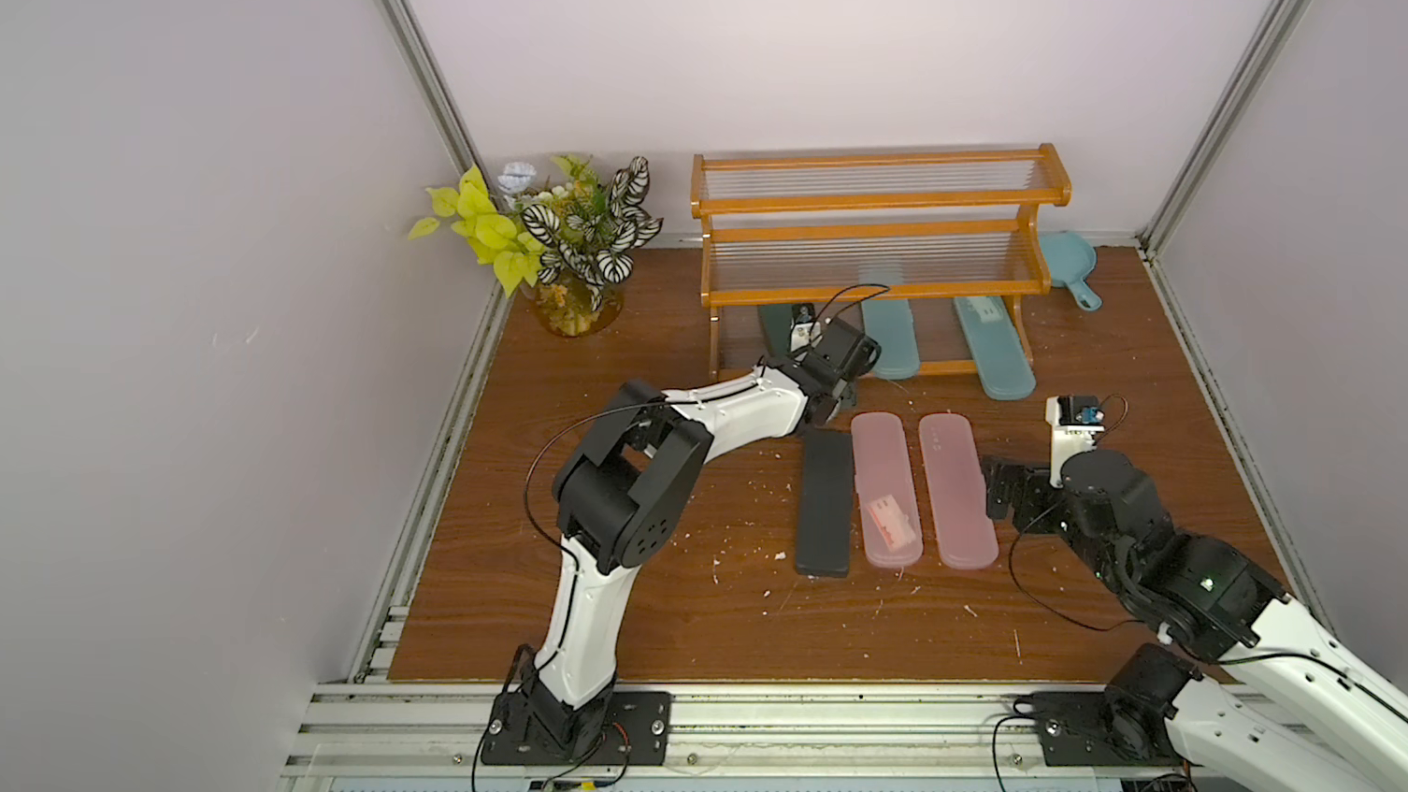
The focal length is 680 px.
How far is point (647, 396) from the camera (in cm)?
56.4
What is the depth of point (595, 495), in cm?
54.2
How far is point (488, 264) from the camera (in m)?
0.903
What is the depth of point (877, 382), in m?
1.031
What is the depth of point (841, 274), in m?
0.965
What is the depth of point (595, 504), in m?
0.537
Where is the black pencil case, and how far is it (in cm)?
(826, 472), 92.4 cm
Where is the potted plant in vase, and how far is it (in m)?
(568, 231), 0.904 m
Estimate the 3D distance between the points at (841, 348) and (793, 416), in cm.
12.2
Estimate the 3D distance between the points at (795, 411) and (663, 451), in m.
0.193
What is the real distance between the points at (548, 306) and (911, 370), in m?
0.569
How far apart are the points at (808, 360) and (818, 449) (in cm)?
22.8
